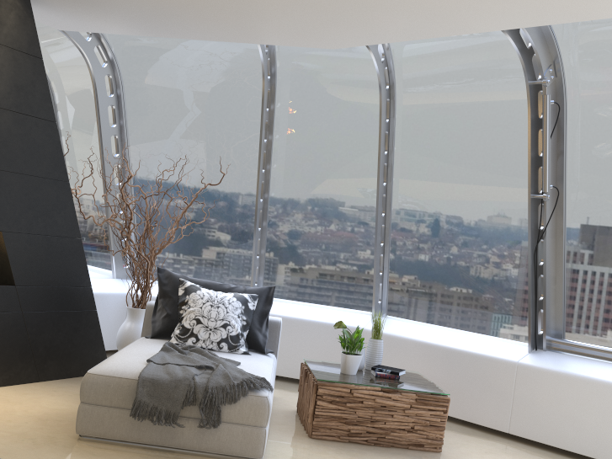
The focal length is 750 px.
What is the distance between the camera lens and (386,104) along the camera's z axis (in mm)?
6999

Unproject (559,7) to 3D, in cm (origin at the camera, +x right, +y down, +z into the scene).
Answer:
(147, -129, 443)

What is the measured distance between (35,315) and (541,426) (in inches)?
158

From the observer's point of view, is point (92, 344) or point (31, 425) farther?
point (92, 344)

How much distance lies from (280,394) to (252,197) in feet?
6.69

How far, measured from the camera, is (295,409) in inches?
239

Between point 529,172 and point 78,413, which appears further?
point 529,172

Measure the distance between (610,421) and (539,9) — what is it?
300cm

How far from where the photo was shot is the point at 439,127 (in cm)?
672

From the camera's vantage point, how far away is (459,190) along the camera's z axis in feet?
22.0

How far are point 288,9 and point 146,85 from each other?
9.14 ft

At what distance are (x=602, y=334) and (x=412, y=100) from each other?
8.44 ft

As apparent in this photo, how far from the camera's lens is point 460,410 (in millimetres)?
6313

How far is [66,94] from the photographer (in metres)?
6.94

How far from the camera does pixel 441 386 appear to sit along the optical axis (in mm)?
6450

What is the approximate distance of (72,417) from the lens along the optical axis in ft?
16.1

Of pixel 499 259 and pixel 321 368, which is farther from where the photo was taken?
pixel 499 259

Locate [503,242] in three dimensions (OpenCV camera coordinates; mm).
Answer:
(1700, 117, 6508)

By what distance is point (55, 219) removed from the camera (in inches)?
227

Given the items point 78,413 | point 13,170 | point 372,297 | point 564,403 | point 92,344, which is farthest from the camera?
point 372,297

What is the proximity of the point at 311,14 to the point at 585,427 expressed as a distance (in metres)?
3.61

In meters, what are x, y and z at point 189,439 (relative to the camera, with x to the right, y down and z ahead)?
(-0.70, 1.25, 4.42)

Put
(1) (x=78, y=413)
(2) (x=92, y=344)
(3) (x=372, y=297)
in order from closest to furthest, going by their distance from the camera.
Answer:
(1) (x=78, y=413) < (2) (x=92, y=344) < (3) (x=372, y=297)
